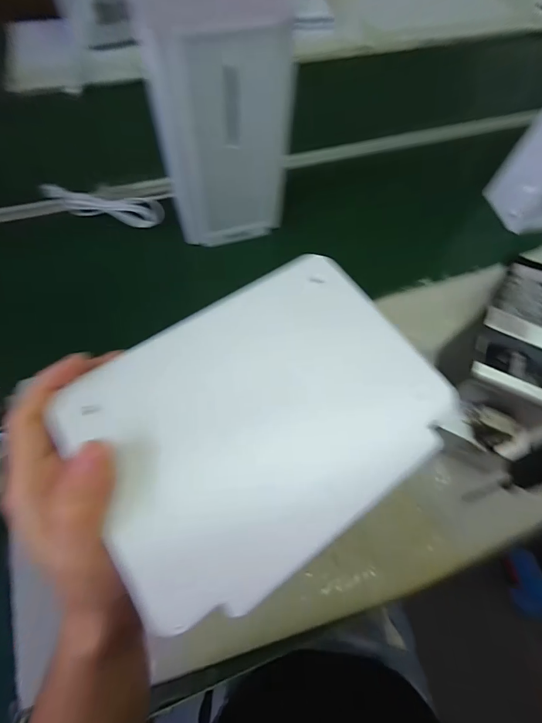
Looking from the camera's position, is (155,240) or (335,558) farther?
(155,240)

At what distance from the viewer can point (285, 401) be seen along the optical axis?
0.208 meters

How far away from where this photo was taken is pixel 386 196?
738 millimetres

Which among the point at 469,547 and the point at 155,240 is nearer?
the point at 469,547

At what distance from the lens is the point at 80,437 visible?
0.177 meters

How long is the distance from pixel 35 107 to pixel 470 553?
50.72 inches

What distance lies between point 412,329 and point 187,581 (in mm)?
698

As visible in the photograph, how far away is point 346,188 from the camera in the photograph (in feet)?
2.432

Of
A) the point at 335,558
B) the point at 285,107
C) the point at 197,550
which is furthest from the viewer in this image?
the point at 285,107

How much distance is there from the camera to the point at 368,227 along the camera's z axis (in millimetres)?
778

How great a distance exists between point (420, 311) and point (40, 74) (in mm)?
1095

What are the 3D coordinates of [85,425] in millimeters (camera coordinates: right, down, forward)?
(-95, 33, 179)

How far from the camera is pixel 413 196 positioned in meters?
0.724

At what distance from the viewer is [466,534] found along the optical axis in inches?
18.89

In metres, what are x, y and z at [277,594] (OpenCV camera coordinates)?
(0.009, 0.302, 0.452)

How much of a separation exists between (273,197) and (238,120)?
0.509 feet

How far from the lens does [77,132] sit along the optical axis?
912mm

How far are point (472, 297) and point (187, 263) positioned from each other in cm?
58.3

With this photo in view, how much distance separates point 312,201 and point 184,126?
0.331 m

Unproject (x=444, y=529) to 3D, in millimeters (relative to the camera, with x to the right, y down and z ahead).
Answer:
(246, 238, 494)

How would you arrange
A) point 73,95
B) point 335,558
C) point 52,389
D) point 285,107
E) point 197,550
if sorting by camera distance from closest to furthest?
1. point 197,550
2. point 52,389
3. point 335,558
4. point 285,107
5. point 73,95

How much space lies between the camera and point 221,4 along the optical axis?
1.542ft

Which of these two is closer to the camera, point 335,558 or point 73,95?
point 335,558
